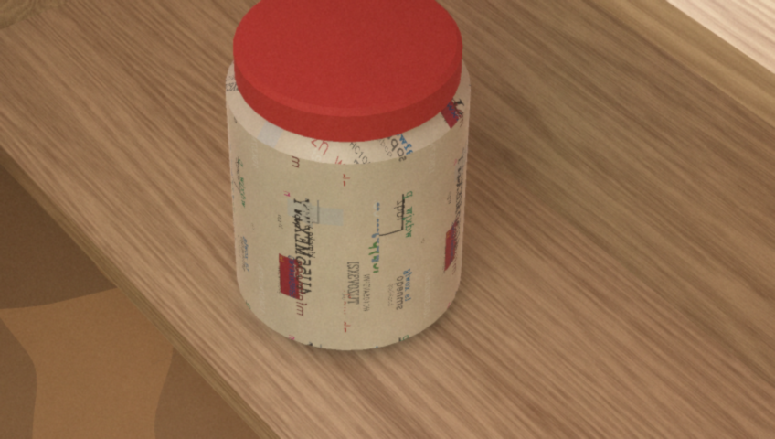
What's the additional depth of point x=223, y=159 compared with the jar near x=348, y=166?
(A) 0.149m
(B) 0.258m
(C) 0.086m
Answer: (A)
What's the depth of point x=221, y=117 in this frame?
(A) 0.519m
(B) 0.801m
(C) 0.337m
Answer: (B)
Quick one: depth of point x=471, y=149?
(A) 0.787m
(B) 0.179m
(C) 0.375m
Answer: (A)
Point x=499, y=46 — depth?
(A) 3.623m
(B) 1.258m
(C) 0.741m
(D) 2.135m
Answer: (C)
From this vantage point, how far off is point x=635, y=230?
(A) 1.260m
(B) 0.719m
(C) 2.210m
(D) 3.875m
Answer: (B)
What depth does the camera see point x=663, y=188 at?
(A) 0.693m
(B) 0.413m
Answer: (A)
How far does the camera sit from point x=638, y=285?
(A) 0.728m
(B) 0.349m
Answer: (A)
